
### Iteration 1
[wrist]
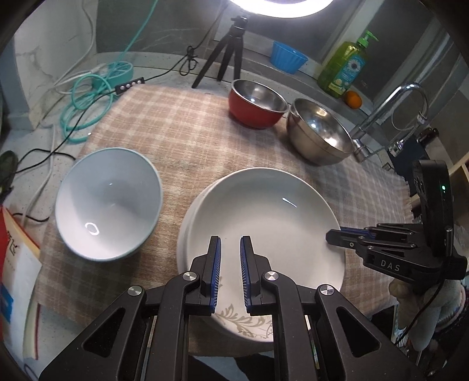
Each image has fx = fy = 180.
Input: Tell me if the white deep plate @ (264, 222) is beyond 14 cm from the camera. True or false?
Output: true
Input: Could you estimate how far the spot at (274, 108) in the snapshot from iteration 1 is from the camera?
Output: 31.5 cm
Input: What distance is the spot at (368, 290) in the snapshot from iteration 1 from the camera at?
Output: 23.6 cm

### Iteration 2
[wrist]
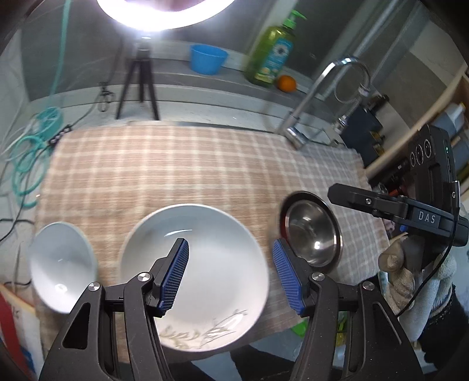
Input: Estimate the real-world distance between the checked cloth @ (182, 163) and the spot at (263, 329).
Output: 31.4 cm
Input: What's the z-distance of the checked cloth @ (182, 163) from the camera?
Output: 31.5 cm
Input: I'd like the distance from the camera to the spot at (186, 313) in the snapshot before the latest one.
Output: 6.2 cm
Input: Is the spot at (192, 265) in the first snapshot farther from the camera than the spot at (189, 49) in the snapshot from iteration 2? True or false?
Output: false
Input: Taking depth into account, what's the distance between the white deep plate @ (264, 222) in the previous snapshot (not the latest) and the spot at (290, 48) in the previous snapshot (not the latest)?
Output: 55.4 cm
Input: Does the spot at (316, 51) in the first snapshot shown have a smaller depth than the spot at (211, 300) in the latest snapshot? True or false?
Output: false
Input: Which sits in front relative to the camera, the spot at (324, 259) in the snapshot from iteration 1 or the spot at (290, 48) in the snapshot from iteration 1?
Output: the spot at (324, 259) in the snapshot from iteration 1
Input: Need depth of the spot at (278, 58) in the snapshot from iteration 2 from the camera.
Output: 39.9 cm
